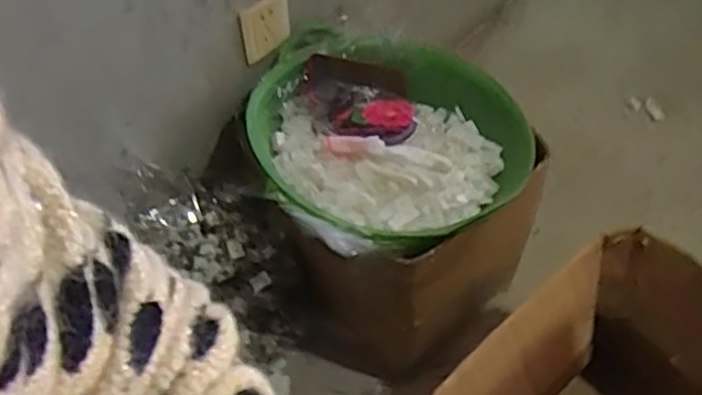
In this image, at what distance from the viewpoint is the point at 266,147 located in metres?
0.978

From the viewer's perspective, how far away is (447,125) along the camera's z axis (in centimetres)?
105.7

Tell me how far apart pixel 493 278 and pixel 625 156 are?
49.6 centimetres

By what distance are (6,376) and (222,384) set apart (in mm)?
121

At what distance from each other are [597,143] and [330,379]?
0.701 m

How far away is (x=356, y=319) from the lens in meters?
1.086

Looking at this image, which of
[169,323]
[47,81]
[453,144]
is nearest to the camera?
[169,323]

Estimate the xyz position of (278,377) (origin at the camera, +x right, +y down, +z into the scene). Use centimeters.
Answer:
(-11.2, 27.9, 109.8)

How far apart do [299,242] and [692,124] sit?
3.160 ft

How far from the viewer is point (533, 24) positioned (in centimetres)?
157.7

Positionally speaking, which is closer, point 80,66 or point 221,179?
point 80,66

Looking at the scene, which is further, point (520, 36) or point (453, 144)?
point (520, 36)

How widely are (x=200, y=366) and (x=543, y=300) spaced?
0.616 meters

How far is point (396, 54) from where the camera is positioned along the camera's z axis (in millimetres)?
1072

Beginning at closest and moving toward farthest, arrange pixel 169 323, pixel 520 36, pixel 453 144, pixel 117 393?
pixel 117 393 → pixel 169 323 → pixel 453 144 → pixel 520 36

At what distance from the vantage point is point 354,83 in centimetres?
105.2

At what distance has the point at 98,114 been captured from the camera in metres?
0.929

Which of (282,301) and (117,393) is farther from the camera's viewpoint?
(282,301)

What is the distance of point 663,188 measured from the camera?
1.340 metres

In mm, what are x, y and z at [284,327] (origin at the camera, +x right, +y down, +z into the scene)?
(-99, 197, 1068)

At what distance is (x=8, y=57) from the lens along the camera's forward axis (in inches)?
31.59

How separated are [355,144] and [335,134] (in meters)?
0.045

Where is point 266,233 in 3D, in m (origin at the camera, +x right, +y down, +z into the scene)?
(-0.122, 0.052, 1.028)
